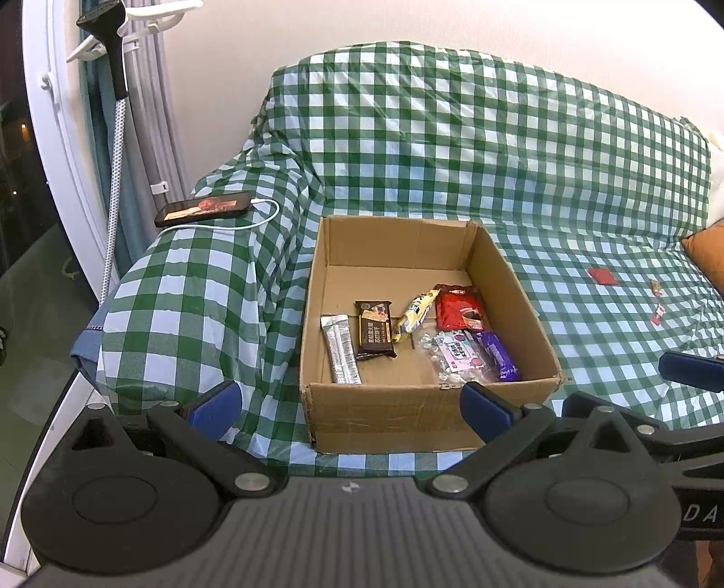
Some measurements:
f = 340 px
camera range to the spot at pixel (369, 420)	0.333m
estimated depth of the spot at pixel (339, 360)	0.438m
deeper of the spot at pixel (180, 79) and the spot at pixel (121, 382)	The spot at pixel (180, 79)
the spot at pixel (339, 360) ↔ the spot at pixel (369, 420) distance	0.119m
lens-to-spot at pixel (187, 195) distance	1.041m
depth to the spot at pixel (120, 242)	0.797m
